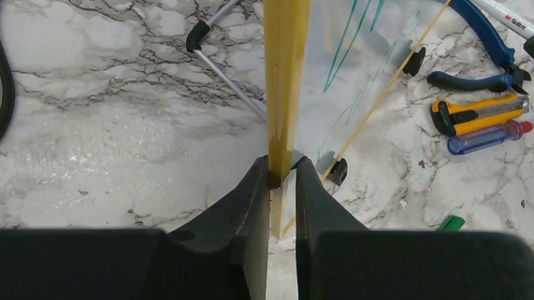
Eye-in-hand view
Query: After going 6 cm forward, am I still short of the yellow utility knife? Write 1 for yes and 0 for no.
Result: 1
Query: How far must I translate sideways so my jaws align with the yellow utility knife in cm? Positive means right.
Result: 16.1
